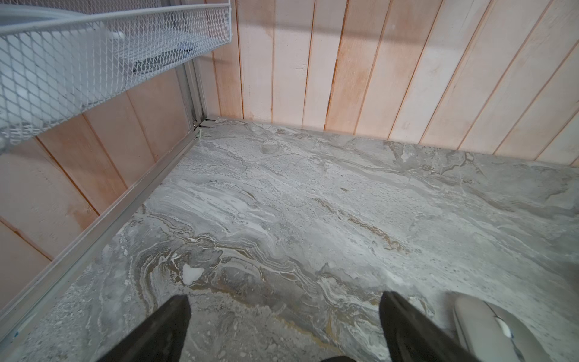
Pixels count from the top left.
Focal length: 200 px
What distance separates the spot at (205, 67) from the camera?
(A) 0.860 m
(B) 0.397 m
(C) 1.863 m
B
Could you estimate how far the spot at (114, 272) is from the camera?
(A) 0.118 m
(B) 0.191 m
B
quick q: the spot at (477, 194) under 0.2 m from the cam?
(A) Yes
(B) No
B
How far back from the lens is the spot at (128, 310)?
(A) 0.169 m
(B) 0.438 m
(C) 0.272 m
A
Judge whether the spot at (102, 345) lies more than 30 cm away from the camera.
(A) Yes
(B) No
B
